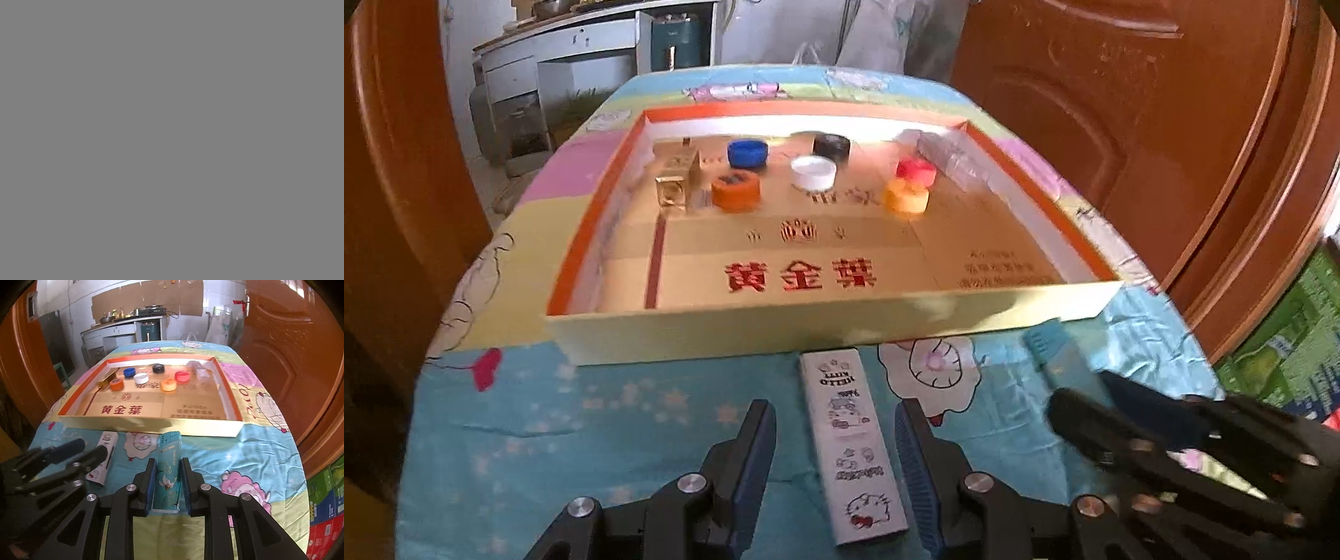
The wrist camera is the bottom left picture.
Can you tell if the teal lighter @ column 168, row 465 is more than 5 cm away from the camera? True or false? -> True
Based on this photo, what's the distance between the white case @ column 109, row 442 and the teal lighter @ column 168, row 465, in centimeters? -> 9.7 cm
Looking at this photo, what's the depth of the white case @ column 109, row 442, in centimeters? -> 16.6 cm
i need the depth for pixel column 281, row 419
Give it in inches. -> 7.8 in
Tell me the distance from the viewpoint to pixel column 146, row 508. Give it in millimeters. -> 66 mm
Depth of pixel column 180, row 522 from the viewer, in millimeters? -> 110 mm
